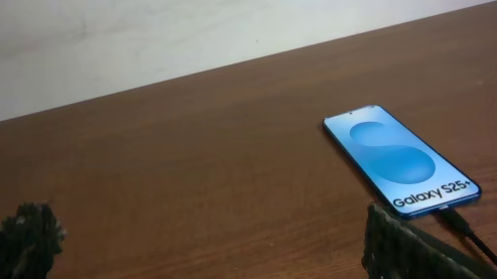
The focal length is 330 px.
which way to nudge the arm for the phone at (419, 182), left or right
A: right
B: left

A: right

What advance is still needed to bring the fingertips level with the phone at (419, 182)?
A: 83 millimeters
B: 577 millimeters
C: 303 millimeters
D: 159 millimeters

D: 159 millimeters

